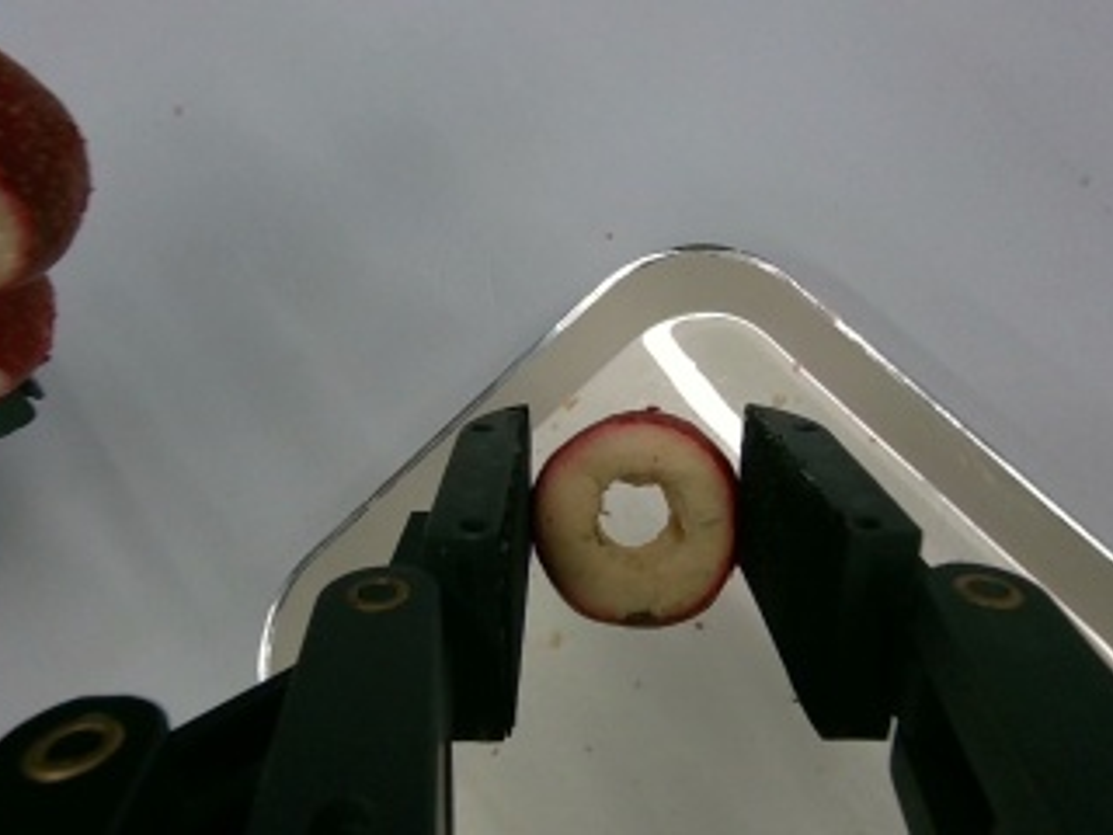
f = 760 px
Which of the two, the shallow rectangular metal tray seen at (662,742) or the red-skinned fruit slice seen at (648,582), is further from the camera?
shallow rectangular metal tray
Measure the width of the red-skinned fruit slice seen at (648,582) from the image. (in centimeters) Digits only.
2.2
